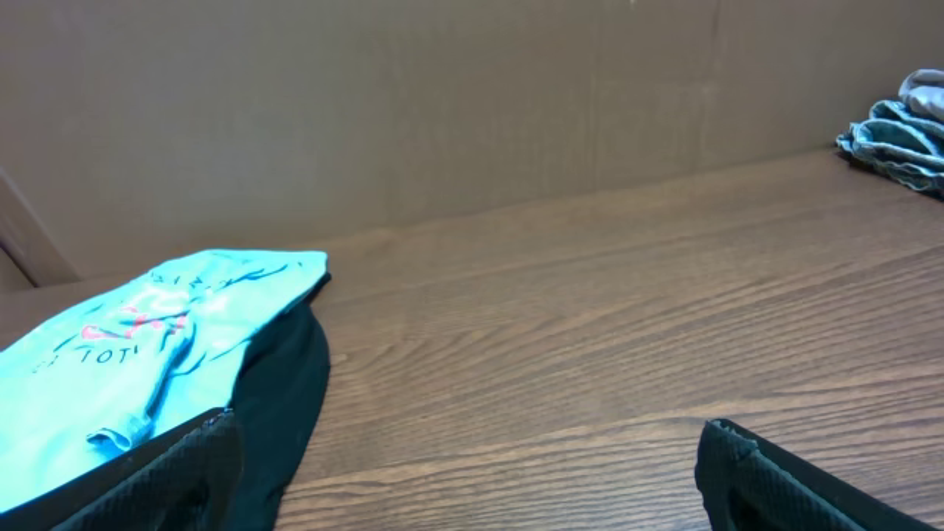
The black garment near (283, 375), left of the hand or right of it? Left.
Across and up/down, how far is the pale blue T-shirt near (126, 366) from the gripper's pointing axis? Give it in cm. Left: 28.2 centimetres / down: 16.9 centimetres.
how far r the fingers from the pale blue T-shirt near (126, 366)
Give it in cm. 40.6 centimetres.
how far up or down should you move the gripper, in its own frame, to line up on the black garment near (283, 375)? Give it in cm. Down: 16.8 centimetres.
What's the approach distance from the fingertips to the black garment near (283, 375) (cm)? 22.7 centimetres.
